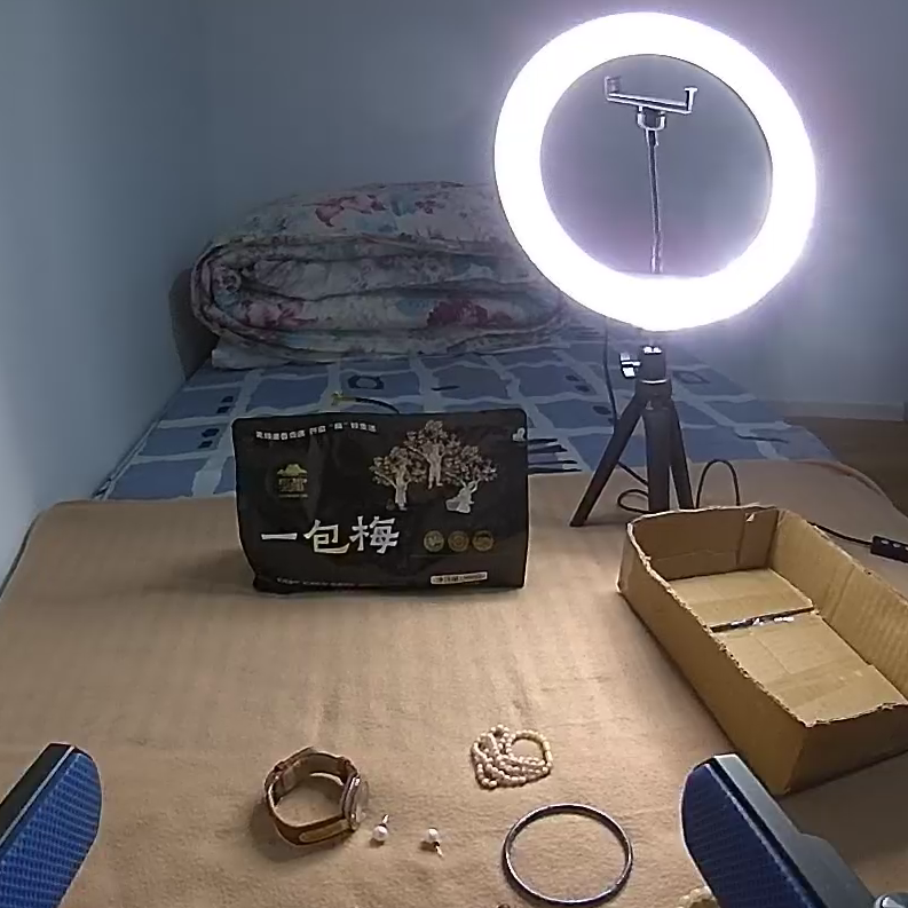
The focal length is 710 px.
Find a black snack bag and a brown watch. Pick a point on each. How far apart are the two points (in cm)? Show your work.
Black snack bag: at (339, 497), depth ≈ 56.6 cm
Brown watch: at (308, 765), depth ≈ 40.6 cm
Difference in the image plane ≈ 17.2 cm
Depth difference = 56.6 - 40.6 = 16.0 cm
Total distance = √(difference in the image plane² + depth difference²) = √(17.2² + 16.0²) = 23.5 cm
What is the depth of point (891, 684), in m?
0.419
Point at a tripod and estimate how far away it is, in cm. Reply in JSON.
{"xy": [652, 403], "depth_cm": 55.7}
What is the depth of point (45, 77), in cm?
62.6
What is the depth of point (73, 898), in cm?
33.0
